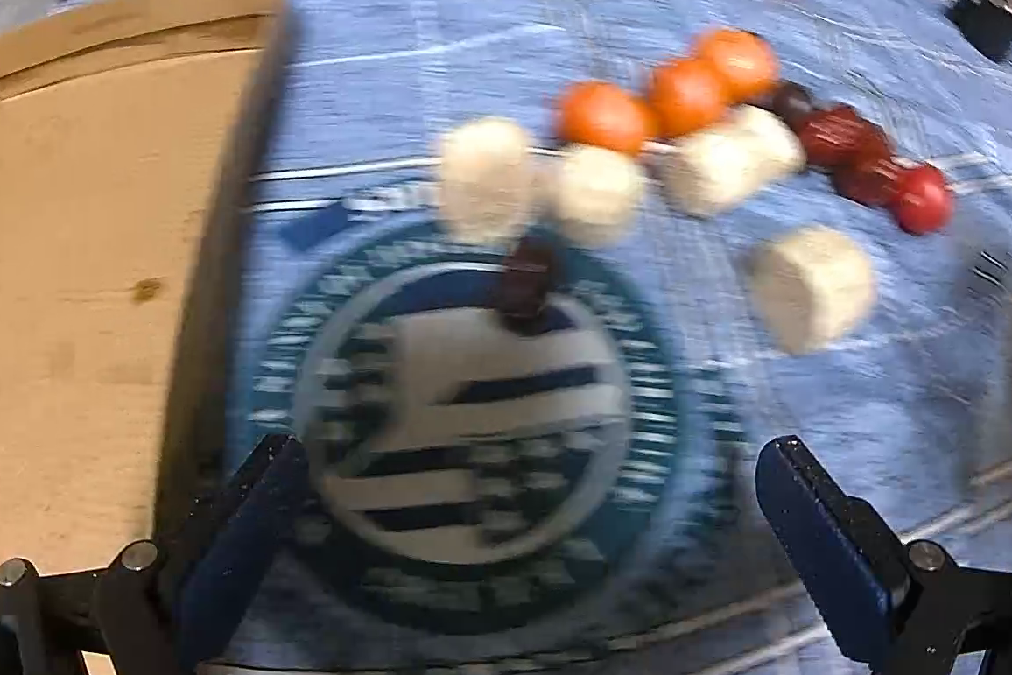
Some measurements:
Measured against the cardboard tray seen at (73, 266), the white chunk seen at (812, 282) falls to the right in the image.
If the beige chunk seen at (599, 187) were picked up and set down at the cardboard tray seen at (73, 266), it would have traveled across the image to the left.
